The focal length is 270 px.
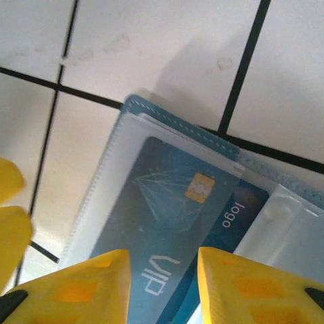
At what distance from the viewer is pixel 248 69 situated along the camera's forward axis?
11.0 cm

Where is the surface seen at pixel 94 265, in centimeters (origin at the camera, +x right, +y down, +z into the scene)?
(-2.0, 3.0, 7.7)

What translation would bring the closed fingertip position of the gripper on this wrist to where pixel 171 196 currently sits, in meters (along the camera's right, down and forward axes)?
(0.003, -0.022, 0.014)

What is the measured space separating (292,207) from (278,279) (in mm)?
38

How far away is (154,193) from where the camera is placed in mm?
107

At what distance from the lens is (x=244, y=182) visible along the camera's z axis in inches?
4.06

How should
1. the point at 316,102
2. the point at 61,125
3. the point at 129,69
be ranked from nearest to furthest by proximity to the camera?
the point at 316,102
the point at 129,69
the point at 61,125

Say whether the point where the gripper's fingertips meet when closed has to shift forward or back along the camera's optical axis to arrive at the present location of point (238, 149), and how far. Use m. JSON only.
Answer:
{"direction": "forward", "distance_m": 0.018}

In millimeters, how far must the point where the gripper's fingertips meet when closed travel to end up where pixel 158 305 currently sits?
37

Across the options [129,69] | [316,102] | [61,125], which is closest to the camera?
[316,102]

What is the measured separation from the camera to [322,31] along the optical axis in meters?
0.099

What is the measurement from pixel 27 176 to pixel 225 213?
12.8cm

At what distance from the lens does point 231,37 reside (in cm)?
11.3

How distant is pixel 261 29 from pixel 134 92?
2.44 inches

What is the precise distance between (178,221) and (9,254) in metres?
0.064

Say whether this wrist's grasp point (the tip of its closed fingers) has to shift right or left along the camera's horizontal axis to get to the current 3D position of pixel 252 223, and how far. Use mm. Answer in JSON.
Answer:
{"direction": "right", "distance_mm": 35}

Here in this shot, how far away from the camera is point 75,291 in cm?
7.1

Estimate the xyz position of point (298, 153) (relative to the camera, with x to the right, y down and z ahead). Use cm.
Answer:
(5.3, -0.3, 10.4)

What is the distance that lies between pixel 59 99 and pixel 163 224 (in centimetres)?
9.8

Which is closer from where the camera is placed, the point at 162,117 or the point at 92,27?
the point at 162,117

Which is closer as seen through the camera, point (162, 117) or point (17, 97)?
point (162, 117)

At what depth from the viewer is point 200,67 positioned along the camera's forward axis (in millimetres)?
119

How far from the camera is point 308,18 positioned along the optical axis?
0.330 ft

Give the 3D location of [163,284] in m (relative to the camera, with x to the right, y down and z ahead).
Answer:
(0.001, 0.053, 0.114)

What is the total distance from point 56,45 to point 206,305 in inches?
6.01

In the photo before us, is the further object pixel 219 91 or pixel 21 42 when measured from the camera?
pixel 21 42

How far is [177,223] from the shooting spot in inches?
4.25
